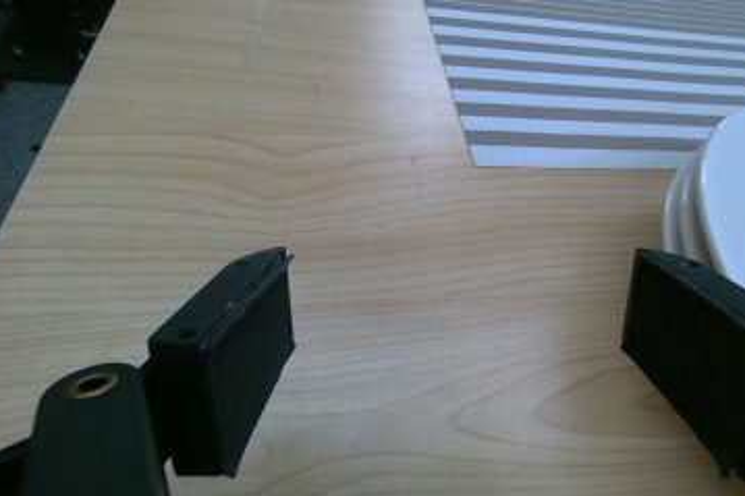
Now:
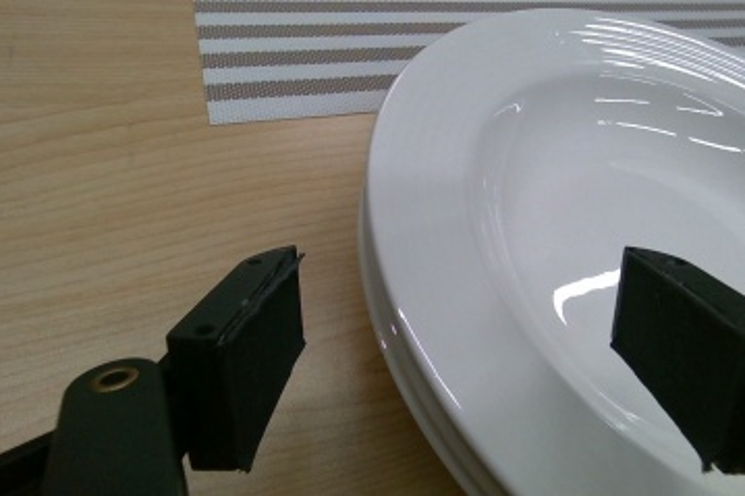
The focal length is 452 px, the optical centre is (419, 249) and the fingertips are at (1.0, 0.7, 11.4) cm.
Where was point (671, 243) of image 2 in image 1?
out of view
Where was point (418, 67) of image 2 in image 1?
[723, 132]
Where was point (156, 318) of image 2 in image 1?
[461, 331]
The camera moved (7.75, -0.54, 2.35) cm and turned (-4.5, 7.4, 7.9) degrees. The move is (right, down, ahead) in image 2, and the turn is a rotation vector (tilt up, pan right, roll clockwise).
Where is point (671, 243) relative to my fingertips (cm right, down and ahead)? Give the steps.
Match in image 1: out of view, so can't triangulate
Estimated depth ≈ 16.6 cm
Right of the camera = (x - centre x) × depth / focal length = (671 - 419) × 16.6 / 452 = 9.3 cm
Down from the camera = (y - centre y) × depth / focal length = (243 - 249) × 16.6 / 452 = -0.2 cm
From the fingertips = (right, down, depth) - fingertips = (9.3, -0.2, 16.6) - (1.0, 0.7, 11.4) = (8.3, -0.9, 5.2) cm
Would closing now pinch that exact spot? no
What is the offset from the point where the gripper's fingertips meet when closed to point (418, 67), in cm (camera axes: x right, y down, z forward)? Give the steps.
Match in image 1: (723, 132)
Lens distortion: small
Corrected for the turn = (723, 132) rotated by (4.5, -7.4, -7.9) degrees = (631, 68)
Parallax in x = 631 - 418 = 213 px
Pixels from centre = 631 - 419 = 212 px
Depth = (focal length × move right - pixels from centre × move ahead) / parallax = (452 × 7.75 - 212 × 2.35) / 213 = (3503 - 498.2) / 213 = 3004.8 / 213 = 14.1 cm
Right of the camera = (x - centre x) × depth / focal length = (418 - 419) × 14.1 / 452 = 0.0 cm
Down from the camera = (y - centre y) × depth / focal length = (67 - 249) × 14.1 / 452 = -5.7 cm
From the fingertips = (right, down, depth) - fingertips = (0.0, -5.7, 14.1) - (1.0, 0.7, 11.4) = (-1.0, -6.4, 2.7) cm
Would closing now pinch that exact spot? no
